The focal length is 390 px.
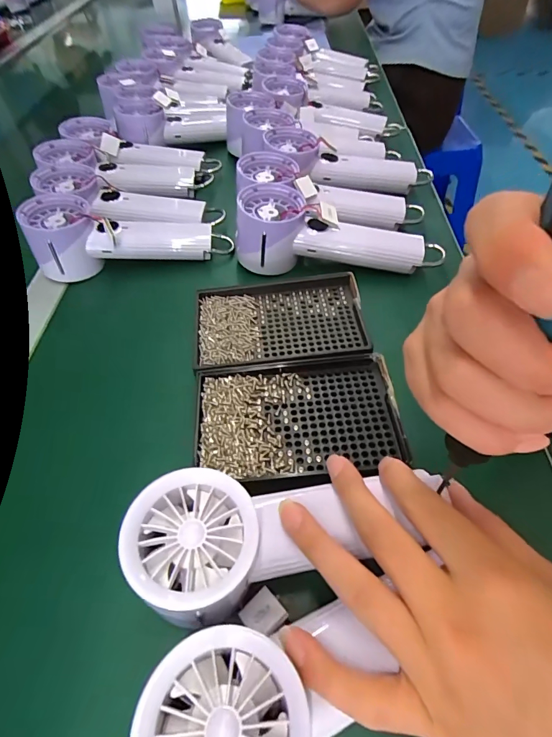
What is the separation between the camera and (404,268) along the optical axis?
367 millimetres

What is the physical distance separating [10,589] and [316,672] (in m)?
0.451

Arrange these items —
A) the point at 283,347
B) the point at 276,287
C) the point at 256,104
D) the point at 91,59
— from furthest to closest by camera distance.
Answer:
the point at 91,59 > the point at 256,104 > the point at 276,287 > the point at 283,347

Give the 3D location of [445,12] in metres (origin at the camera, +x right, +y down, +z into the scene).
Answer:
(0.341, -0.715, 0.791)

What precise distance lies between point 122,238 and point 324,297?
0.208 metres

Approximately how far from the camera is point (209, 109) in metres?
0.581

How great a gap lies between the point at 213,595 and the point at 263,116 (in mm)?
514

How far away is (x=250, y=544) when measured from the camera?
7.30 inches

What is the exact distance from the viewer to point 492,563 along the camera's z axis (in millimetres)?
158

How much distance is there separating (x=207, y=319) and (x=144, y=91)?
17.78 inches

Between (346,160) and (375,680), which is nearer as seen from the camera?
(375,680)

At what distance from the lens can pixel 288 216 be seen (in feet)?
1.188

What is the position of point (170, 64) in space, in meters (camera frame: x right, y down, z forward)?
(-0.174, -0.498, 0.645)

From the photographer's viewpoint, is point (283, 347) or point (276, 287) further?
point (276, 287)

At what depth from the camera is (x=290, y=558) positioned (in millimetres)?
198

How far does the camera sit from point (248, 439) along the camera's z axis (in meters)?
0.263

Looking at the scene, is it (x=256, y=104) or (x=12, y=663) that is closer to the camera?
(x=12, y=663)

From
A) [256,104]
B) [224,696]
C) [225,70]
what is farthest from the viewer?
[225,70]

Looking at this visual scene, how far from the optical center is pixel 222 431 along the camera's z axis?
266 millimetres

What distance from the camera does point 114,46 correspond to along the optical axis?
1.975 metres

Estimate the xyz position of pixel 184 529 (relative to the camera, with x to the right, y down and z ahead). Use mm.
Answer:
(-44, 76, 187)

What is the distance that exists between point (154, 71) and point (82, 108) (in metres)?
1.136

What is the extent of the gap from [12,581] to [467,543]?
0.510 meters
